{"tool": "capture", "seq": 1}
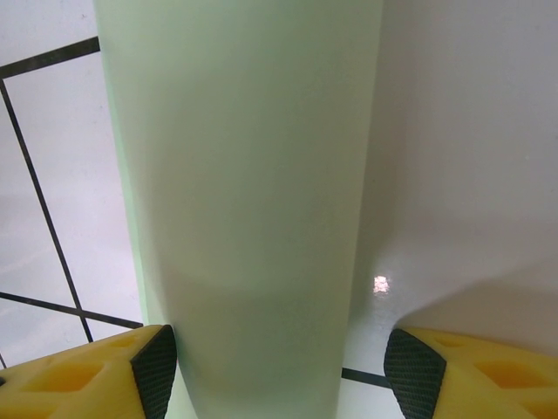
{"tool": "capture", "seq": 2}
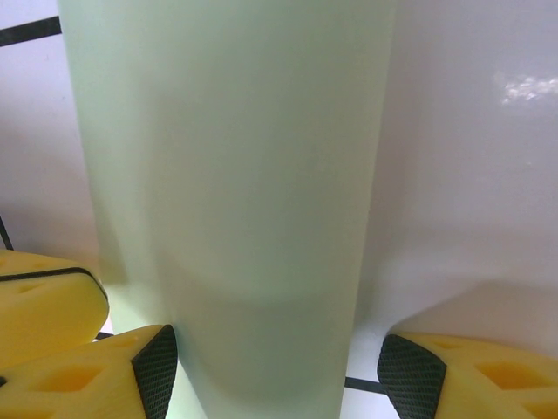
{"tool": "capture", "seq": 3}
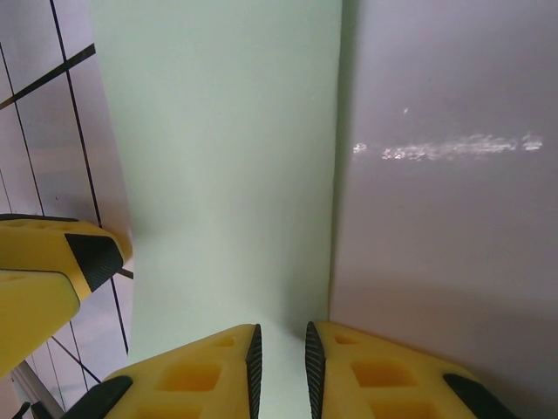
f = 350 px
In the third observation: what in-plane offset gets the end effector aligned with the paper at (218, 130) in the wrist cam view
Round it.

Shift 2 cm left and 5 cm up.

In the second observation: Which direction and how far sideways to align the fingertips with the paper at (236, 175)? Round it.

Looks like 1 cm left.

